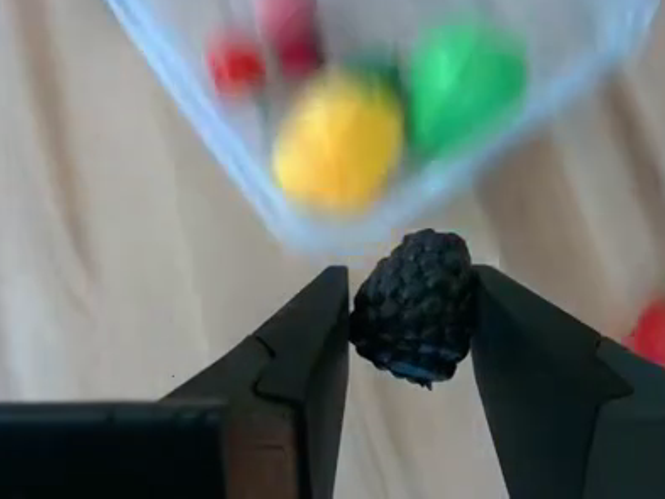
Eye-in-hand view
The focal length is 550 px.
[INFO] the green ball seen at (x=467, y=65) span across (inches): 2.0
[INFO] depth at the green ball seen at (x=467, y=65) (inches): 9.0
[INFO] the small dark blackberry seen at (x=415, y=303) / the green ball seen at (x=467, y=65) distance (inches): 6.2
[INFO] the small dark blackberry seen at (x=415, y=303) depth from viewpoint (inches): 3.8
